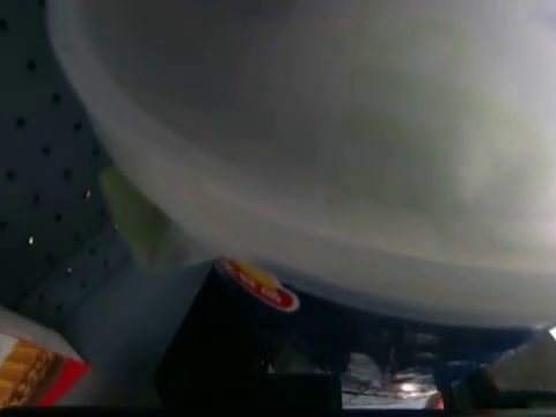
1. Give me the range from the camera to the point at [114, 319]. Measure in centimeters.
~33.5 cm
2. Can you tell how far the point at [57, 400] is from the camera? Measure in centimeters.
~29.3 cm
3. Give me the range from the camera to the point at [158, 339]. Measure in centimeters.
~32.8 cm
4. Check which of the point at [22, 188] and the point at [42, 328] is farther from the camera.
the point at [42, 328]
5. How far does the point at [52, 278] lie from the point of view of this shot? Measure in centimeters.
~30.5 cm
